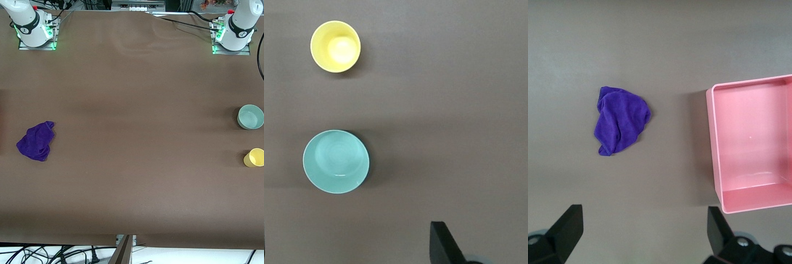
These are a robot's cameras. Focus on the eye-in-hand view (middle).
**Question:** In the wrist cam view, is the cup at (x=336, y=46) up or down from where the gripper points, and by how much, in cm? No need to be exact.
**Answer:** up 16

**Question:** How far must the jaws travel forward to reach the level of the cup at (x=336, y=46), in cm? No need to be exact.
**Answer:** 36

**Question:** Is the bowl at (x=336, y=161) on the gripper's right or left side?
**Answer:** left

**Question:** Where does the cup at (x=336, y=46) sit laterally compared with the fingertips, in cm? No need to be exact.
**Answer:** left 4

